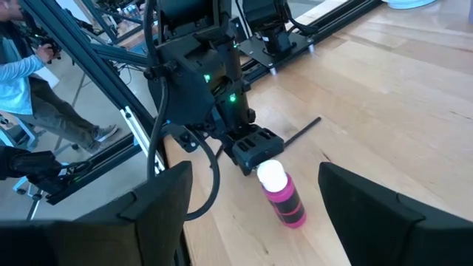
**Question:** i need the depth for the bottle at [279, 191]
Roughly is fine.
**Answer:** Roughly 246 millimeters.

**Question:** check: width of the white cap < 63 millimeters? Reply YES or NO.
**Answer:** YES.

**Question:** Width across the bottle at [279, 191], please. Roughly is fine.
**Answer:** Roughly 30 millimeters.

